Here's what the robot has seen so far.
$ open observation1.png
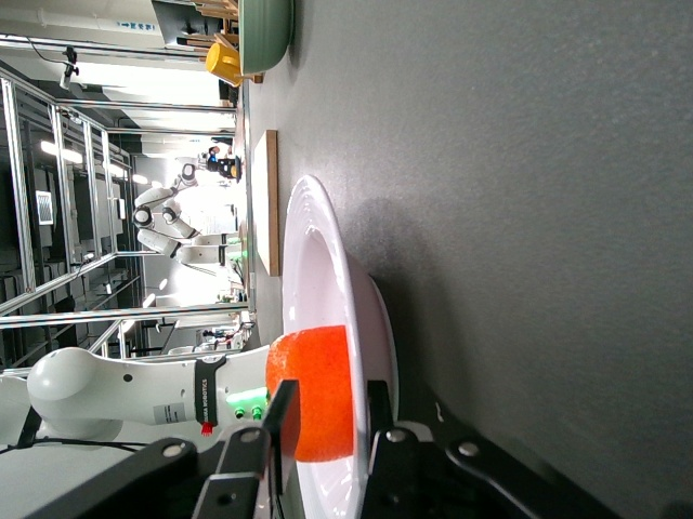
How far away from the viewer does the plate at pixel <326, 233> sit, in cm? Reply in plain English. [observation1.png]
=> The depth is 18.7 cm.
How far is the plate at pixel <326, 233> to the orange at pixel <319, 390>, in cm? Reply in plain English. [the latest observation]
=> Around 7.1 cm, point to point.
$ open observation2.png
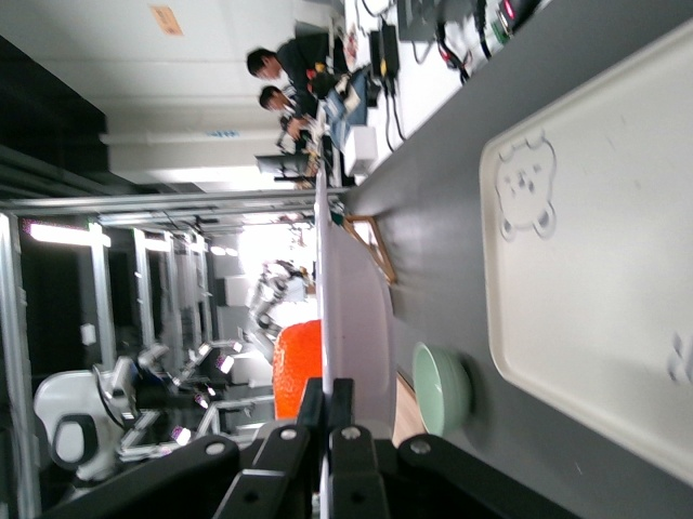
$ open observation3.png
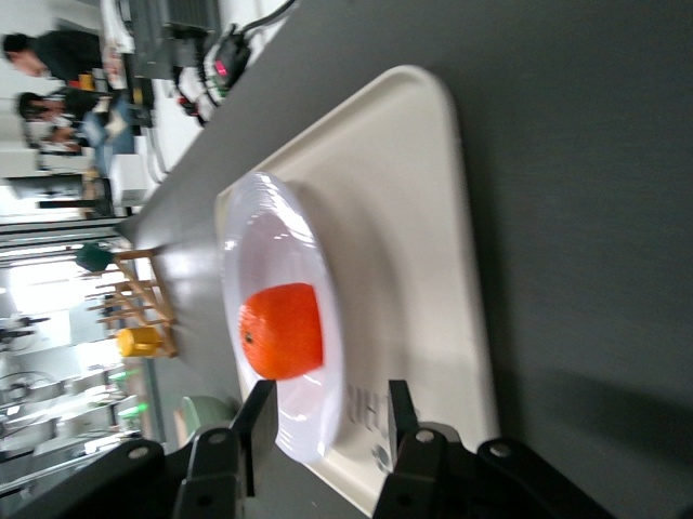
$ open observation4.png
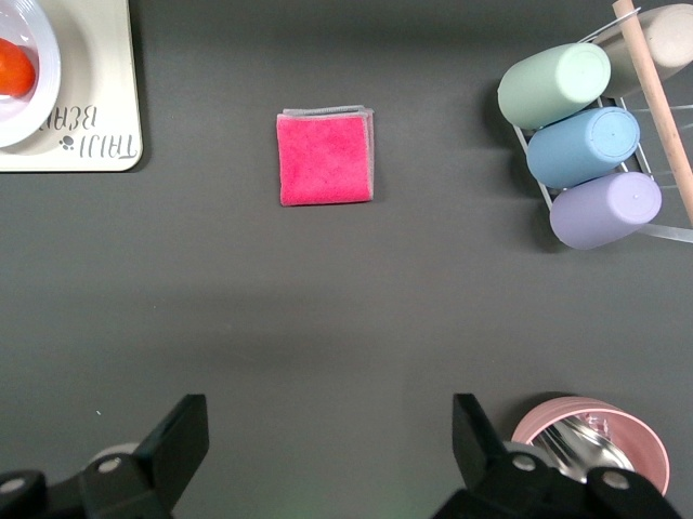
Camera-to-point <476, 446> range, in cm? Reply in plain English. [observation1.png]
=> That's 10.7 cm.
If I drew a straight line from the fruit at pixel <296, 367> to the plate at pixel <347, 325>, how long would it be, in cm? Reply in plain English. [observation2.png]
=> 3.9 cm
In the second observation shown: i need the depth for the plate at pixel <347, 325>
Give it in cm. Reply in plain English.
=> 17.9 cm, roughly.
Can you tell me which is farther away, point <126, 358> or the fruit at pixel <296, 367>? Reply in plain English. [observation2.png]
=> That would be point <126, 358>.
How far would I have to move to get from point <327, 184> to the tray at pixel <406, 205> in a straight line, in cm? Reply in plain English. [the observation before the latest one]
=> About 8.5 cm.
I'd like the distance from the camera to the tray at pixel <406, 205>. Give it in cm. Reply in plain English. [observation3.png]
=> 22.8 cm, roughly.
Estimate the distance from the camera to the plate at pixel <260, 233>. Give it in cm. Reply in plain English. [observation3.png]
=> It's roughly 37.5 cm from the lens.
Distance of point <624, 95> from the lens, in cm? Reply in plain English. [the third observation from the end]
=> 29.4 cm or so.
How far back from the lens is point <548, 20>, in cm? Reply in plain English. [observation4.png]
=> Estimated at 51.0 cm.
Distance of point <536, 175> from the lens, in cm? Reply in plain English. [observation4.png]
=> I'd estimate 48.1 cm.
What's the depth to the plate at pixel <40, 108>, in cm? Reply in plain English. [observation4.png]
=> It's 54.9 cm away.
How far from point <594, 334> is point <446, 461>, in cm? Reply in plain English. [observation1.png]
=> Straight line: 5.0 cm.
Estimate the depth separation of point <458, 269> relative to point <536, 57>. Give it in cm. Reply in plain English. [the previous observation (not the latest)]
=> It's 4.2 cm deeper.
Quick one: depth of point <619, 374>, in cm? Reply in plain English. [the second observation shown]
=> 31.4 cm or so.
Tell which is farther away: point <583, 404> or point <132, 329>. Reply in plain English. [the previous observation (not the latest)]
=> Point <132, 329> is further away.
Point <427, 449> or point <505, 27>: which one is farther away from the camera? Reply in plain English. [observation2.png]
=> Probably point <505, 27>.
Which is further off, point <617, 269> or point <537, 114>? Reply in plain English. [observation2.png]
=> Point <537, 114> is more distant.
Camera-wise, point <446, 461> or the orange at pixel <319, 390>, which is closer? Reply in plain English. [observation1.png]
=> Point <446, 461>, by the look of it.
